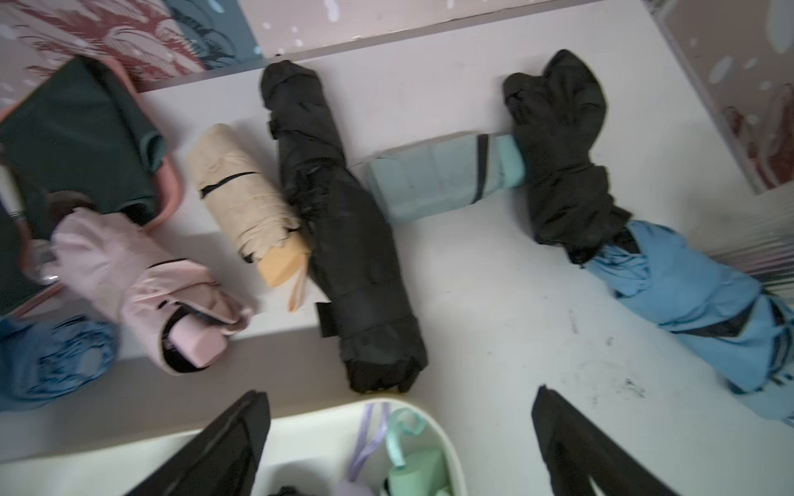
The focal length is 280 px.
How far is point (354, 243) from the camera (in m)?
0.233
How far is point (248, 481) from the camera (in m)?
0.087
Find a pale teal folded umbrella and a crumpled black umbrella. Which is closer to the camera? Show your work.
Pale teal folded umbrella: pixel (429, 184), depth ≈ 27.1 cm
Crumpled black umbrella: pixel (563, 162), depth ≈ 24.4 cm
Compare the depths: 24.4 < 27.1
Closer to the camera: crumpled black umbrella
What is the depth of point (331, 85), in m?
0.357
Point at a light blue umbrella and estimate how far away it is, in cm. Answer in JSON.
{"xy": [688, 292], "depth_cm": 21.7}
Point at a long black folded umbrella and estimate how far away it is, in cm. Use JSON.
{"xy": [344, 241], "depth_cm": 23.4}
